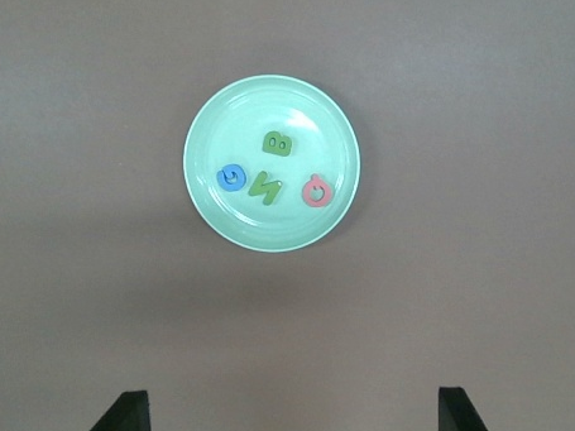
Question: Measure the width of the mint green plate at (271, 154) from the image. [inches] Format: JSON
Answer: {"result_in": 7.8}

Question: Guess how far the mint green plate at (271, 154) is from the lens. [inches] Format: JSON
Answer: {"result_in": 22.4}

